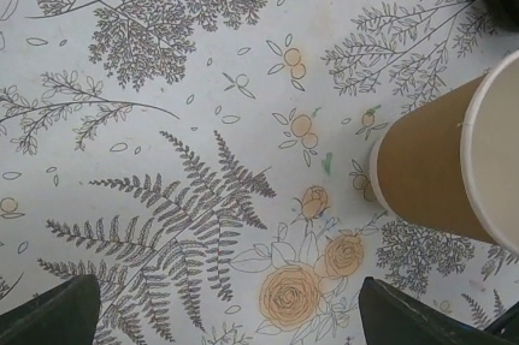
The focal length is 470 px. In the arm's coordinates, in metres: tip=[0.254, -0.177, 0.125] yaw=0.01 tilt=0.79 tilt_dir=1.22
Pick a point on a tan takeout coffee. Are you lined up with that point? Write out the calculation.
Tan takeout coffee: at (436, 173)
Going straight down, the gripper lands at: (163, 237)
Error right in the image ≈ 0.094 m
Error up in the image ≈ 0.035 m
Image right, in the arm's axes = (cos(yaw), sin(yaw)) = (cos(0.01), sin(0.01)) = (1.000, 0.010)
Image up, in the arm's axes = (-sin(yaw), cos(yaw)) = (-0.010, 1.000)
Move = error right × image right + error up × image up = 0.094 × (1.000, 0.010) + 0.035 × (-0.010, 1.000) = (0.094, 0.036) m
Goal = tip + move = (0.254, -0.177) + (0.094, 0.036) = (0.348, -0.141) m
Length of the move = √(0.094² + 0.036²) = 0.101 m
Lined up (within 0.02 m)? 0.101 ≥ 0.02, so no
